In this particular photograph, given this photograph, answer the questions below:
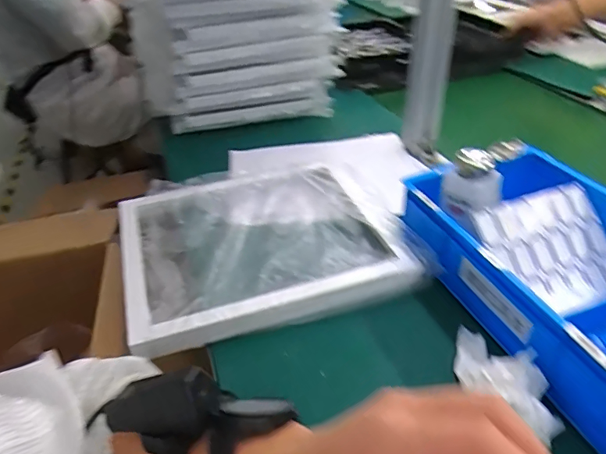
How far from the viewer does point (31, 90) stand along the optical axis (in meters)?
1.905

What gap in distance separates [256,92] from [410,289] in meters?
0.539

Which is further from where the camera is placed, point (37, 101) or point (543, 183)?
point (37, 101)

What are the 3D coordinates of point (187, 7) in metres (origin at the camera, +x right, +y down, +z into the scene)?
(-0.185, -0.352, 0.749)

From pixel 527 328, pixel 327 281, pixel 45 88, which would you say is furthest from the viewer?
pixel 45 88

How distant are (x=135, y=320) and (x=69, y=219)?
2.368 ft

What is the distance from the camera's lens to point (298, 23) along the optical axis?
2.705ft

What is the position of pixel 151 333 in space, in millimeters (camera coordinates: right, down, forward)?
(-153, 108, 472)

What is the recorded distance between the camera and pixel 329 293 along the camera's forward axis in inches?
20.25

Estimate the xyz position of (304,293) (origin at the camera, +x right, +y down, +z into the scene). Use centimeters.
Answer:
(0.2, 7.3, 51.1)

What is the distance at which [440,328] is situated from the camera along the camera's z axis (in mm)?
515

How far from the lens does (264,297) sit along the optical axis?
0.507 metres

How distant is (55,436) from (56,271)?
649 millimetres

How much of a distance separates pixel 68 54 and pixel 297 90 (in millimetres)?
1413

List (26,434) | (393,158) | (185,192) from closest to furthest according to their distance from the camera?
(26,434) → (185,192) → (393,158)

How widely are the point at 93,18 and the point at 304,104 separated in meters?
1.124

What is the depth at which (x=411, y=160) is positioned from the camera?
2.589 feet

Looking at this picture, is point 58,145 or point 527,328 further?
point 58,145

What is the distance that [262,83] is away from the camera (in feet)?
2.909

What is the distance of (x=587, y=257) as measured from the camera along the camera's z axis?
51.4 centimetres

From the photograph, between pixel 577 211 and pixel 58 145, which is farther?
pixel 58 145

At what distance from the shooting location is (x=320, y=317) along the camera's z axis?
0.509m

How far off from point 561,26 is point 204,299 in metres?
1.004
